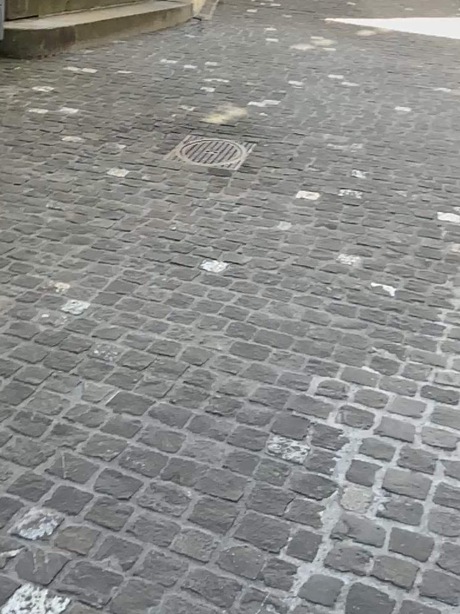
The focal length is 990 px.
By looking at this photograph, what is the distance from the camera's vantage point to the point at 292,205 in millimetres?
4109

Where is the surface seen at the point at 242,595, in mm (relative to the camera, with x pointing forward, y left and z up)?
(1958, -22, -562)

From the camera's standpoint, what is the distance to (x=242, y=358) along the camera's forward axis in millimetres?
2838

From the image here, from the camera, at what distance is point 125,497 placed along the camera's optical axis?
220 cm

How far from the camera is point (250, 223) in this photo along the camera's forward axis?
152 inches

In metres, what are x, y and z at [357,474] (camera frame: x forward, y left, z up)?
(2.37, -0.30, -0.39)

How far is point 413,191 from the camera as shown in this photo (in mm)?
4455

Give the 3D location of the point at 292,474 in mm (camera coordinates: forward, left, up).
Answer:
(2344, -146, -391)

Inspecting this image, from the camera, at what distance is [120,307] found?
3.07m

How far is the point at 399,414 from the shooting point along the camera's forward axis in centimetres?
264

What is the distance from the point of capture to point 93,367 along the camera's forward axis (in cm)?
270

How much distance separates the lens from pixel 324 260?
3.58 meters
